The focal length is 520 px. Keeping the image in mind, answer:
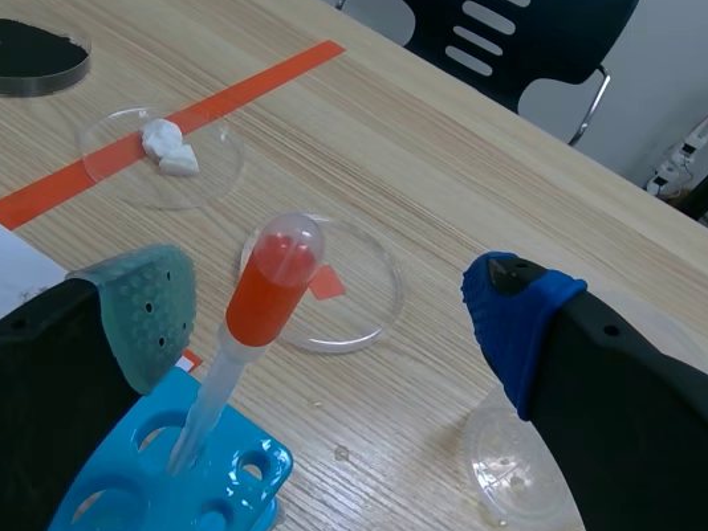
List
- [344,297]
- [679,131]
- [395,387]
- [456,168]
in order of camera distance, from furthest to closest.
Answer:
1. [679,131]
2. [456,168]
3. [344,297]
4. [395,387]

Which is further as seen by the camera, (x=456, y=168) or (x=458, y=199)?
(x=456, y=168)

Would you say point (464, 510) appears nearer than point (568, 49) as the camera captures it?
Yes

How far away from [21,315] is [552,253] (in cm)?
34.0

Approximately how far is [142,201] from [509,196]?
10.19 inches

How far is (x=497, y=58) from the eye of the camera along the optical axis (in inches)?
39.91

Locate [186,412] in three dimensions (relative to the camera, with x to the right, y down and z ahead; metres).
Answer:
(-0.048, 0.042, 0.152)

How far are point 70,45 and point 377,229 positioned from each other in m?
0.242

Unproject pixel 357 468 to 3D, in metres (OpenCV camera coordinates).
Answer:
(0.002, 0.089, 0.229)

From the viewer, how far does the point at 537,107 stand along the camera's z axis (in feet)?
4.983

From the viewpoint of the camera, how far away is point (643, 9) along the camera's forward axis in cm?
131.6

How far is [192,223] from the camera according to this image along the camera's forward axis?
290 millimetres

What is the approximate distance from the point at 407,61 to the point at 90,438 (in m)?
0.458

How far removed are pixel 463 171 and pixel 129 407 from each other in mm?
330

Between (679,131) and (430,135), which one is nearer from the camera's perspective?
(430,135)

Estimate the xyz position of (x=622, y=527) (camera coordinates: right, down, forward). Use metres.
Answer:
(0.044, 0.043, 0.083)

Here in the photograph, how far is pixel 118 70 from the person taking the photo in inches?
13.96

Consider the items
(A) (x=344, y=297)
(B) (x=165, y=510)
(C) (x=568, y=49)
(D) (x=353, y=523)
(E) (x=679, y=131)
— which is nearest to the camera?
(B) (x=165, y=510)

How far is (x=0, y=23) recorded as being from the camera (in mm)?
347

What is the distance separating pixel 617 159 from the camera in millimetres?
1679

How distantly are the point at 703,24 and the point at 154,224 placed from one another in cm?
158.0

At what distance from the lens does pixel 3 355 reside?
7.8 centimetres

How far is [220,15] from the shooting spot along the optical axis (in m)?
0.438
